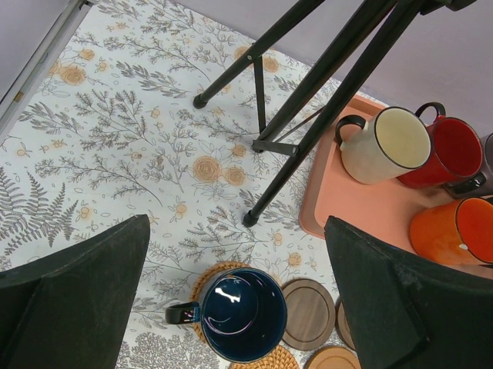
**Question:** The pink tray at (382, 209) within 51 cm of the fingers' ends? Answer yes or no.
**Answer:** yes

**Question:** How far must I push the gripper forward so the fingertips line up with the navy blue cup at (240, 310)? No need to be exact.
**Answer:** 4 cm

